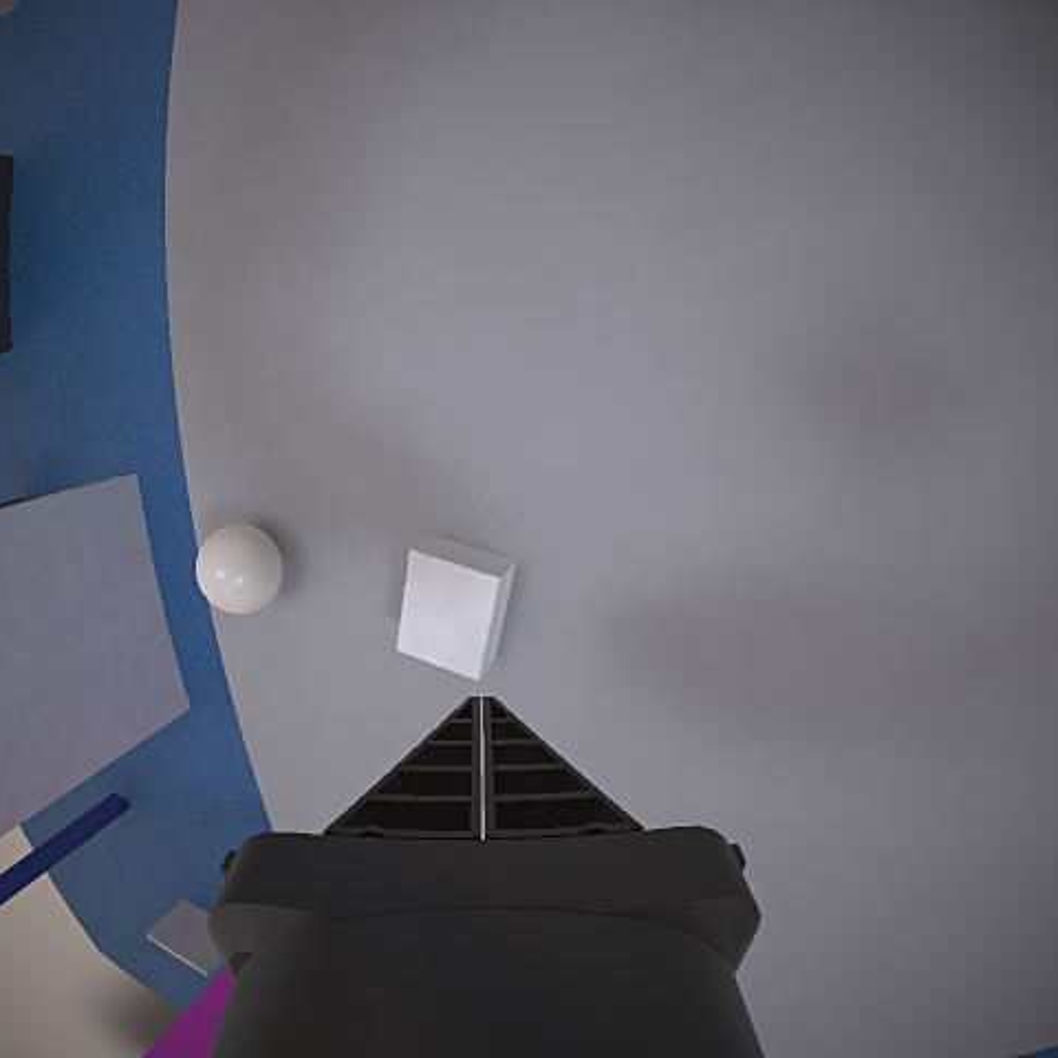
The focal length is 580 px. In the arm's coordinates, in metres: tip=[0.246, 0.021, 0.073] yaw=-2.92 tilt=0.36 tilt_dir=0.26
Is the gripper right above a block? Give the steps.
Block: pixel (455, 605)
Where the gripper would land: (553, 602)
Error right in the picture ~ -0.031 m
Error up in the picture ~ 0.003 m
Picture right, in the arm's axes = (cos(yaw), sin(yaw)) = (cos(-2.92), sin(-2.92)) = (-0.976, -0.220)
Picture up, in the arm's axes = (-sin(yaw), cos(yaw)) = (0.220, -0.976)
Move = error right * picture right + error up * picture up = -0.031 * (-0.976, -0.220) + 0.003 * (0.220, -0.976) = (0.031, 0.004) m
New position = tip + move = (0.246, 0.021) + (0.031, 0.004) = (0.277, 0.025) m
Distance to move = sqrt(0.031**2 + 0.004**2) = 0.031 m
Lined up (within 0.02 m)? 0.031 >= 0.02, so no
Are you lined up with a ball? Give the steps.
Ball: pixel (239, 569)
Where the gripper would land: (553, 602)
Error right in the picture ~ -0.123 m
Error up in the picture ~ 0.010 m
Picture right, in the arm's axes = (cos(yaw), sin(yaw)) = (cos(-2.92), sin(-2.92)) = (-0.976, -0.220)
Picture up, in the arm's axes = (-sin(yaw), cos(yaw)) = (0.220, -0.976)
Move = error right * picture right + error up * picture up = -0.123 * (-0.976, -0.220) + 0.010 * (0.220, -0.976) = (0.122, 0.017) m
New position = tip + move = (0.246, 0.021) + (0.122, 0.017) = (0.368, 0.038) m
Distance to move = sqrt(0.122**2 + 0.017**2) = 0.123 m
Lined up (within 0.02 m)? 0.123 >= 0.02, so no
